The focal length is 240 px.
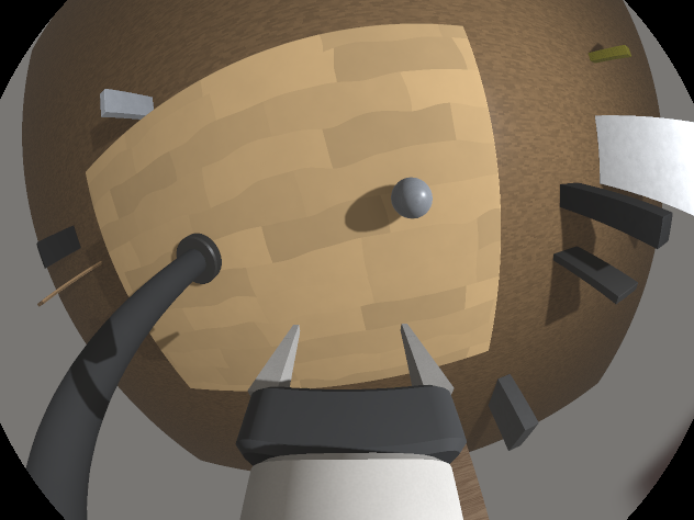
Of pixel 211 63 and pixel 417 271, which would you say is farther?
pixel 211 63

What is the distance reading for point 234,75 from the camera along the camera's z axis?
9.98 inches

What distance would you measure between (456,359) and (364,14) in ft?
5.361

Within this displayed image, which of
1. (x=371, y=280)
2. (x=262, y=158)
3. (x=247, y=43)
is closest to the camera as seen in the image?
(x=262, y=158)

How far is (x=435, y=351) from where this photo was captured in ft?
1.487

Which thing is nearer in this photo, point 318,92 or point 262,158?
point 318,92

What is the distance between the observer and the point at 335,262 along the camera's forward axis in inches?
14.68

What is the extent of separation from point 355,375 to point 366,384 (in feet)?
5.178

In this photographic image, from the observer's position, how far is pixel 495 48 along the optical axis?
0.841 m

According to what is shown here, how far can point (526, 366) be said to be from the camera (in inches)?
73.97

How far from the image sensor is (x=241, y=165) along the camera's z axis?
0.311 metres

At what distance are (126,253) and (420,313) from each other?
62.8 centimetres

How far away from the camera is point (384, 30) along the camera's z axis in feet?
0.755

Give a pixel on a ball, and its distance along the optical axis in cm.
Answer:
(412, 198), 27.9 cm

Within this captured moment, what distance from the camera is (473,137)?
294mm

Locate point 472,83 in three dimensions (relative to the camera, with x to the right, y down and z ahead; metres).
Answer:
(0.194, -0.272, 0.259)

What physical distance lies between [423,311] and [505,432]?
2.592 metres

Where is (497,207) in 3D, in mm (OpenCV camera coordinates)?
(253, -88, 336)
